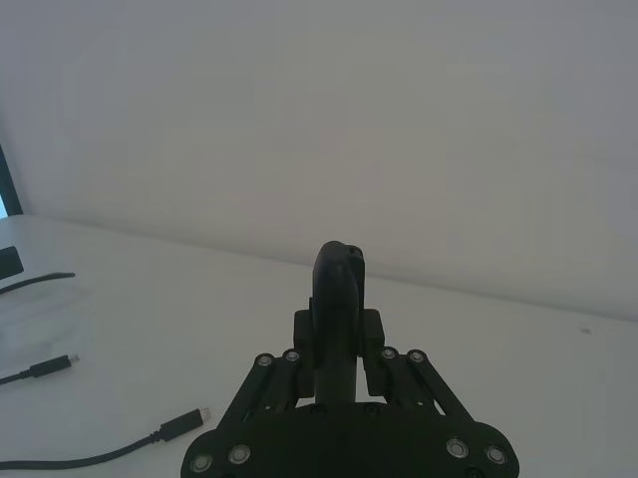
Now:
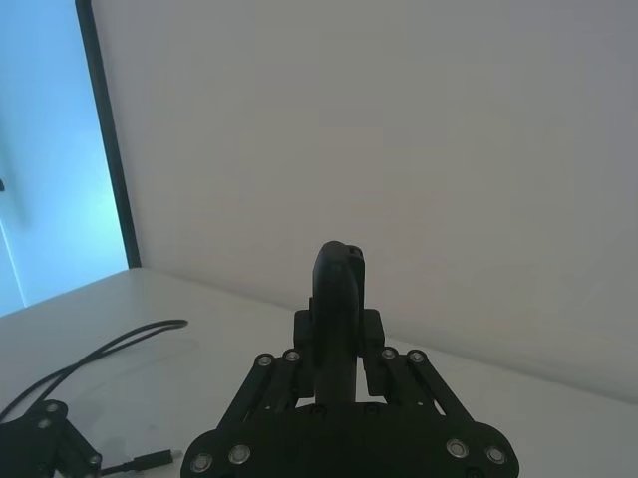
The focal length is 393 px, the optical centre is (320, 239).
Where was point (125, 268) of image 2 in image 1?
[4, 216]
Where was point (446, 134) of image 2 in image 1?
[313, 74]
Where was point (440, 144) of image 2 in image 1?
[308, 83]
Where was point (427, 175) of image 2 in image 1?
[299, 111]
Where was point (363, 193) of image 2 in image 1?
[245, 129]
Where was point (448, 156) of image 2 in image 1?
[315, 94]
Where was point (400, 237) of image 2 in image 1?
[279, 169]
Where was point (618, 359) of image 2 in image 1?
[446, 259]
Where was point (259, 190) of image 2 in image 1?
[146, 128]
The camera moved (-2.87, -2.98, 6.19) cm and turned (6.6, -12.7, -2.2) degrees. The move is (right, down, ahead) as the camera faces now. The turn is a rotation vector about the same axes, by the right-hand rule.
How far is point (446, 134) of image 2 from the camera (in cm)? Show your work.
Same point in image 1: (313, 74)
Lens distortion: small
With the camera's turn undone = (313, 74) rotated by (-6.6, 12.7, 2.2) degrees = (405, 124)
Shift in x = 405 - 446 = -41 px
Pixels from centre = 405 - 320 = 85 px
Depth = (focal length · move right - pixels from centre · move ahead) / shift = (393 · (-2.87) - 85 · 6.19) / (-41) = (-1127.91 - 526.15) / (-41) = -1654.06 / (-41) = 40.3 cm
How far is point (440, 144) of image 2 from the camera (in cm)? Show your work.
Same point in image 1: (308, 83)
Lens distortion: small
With the camera's turn undone = (308, 83) rotated by (-6.6, 12.7, 2.2) degrees = (400, 132)
Shift in x = 400 - 440 = -40 px
Pixels from centre = 400 - 320 = 80 px
Depth = (focal length · move right - pixels from centre · move ahead) / shift = (393 · (-2.87) - 80 · 6.19) / (-40) = (-1127.91 - 495.2) / (-40) = -1623.11 / (-40) = 40.6 cm
